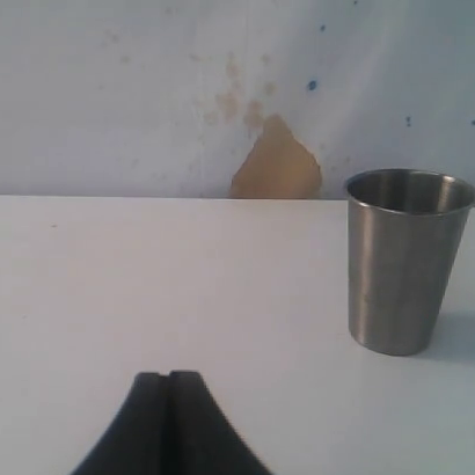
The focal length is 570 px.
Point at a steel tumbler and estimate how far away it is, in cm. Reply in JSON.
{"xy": [406, 260], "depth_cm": 39.2}
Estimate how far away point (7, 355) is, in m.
0.45
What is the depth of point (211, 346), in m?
0.45
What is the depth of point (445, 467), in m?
0.34
